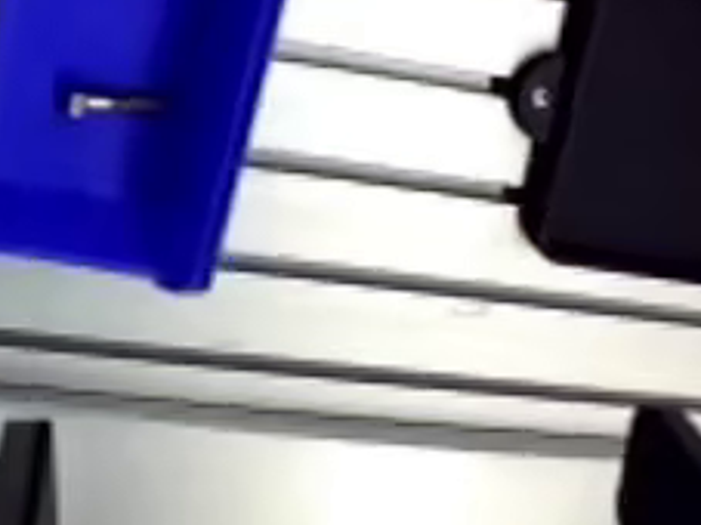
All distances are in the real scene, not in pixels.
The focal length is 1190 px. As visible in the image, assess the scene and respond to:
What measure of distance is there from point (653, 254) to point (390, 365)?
144 millimetres

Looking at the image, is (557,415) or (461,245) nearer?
(461,245)

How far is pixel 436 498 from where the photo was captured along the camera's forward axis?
606 millimetres

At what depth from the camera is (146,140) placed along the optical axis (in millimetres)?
509

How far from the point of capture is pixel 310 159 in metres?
0.54

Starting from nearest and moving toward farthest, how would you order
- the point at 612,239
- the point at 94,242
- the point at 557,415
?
the point at 94,242
the point at 612,239
the point at 557,415

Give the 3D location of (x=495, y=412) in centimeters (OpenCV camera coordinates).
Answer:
(7.6, 7.6, 60.7)

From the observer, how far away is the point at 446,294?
0.58 m

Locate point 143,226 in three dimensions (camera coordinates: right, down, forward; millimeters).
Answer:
(-89, -15, 507)

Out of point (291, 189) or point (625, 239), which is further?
point (625, 239)

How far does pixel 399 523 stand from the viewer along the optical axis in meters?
0.61

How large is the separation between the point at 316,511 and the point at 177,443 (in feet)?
0.27

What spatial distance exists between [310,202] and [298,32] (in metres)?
0.08

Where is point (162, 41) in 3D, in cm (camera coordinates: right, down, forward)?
(-7.8, -9.4, 49.3)

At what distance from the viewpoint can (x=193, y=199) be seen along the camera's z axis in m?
0.48

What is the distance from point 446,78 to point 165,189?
13.8cm

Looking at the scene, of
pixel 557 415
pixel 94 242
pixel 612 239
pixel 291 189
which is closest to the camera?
pixel 94 242

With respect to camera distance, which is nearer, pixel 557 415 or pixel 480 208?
pixel 480 208

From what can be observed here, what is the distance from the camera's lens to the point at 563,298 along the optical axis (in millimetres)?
591

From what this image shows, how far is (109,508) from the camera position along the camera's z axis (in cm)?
56.3

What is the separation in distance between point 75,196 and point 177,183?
0.150ft

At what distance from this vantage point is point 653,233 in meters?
0.58

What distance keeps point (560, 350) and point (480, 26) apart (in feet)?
0.57
